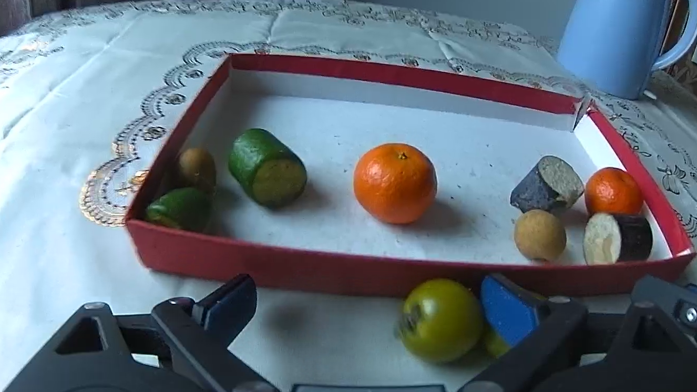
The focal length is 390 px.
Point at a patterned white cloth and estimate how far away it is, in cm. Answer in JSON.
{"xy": [74, 84], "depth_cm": 29.0}
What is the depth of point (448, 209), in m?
0.229
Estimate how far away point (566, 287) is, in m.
0.172
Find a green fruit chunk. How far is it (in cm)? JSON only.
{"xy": [267, 169], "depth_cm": 19.2}
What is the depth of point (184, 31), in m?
0.410
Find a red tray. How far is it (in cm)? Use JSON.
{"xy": [428, 105], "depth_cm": 31.4}
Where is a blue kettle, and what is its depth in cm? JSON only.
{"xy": [617, 22], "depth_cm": 42.8}
